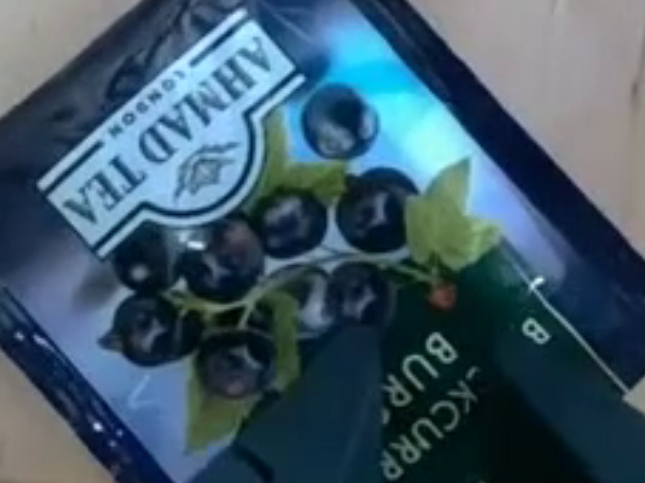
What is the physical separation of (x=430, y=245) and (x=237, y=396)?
0.084ft

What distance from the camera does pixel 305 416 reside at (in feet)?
0.266

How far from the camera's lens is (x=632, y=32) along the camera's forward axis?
101 mm

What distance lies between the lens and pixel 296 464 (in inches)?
2.83

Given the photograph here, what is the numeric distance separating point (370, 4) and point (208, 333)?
40 mm

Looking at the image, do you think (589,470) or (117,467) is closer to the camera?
(589,470)

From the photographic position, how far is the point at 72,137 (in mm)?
100

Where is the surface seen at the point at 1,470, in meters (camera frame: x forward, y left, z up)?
(0.096, 0.032, -0.023)

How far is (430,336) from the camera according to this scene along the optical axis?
0.320 feet

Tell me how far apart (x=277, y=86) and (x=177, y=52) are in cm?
1.1

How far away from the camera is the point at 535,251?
0.098 metres

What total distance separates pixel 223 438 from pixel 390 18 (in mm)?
49

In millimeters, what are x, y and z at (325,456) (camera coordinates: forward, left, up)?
(73, 0, -17)

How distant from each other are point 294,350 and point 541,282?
27mm

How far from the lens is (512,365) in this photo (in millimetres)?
95

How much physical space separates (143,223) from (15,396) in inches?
0.87

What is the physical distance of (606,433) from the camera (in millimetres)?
78

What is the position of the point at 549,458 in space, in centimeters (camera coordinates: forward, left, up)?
(8.1, -2.0, -1.9)

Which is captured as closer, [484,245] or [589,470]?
[589,470]

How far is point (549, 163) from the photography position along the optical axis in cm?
9.9
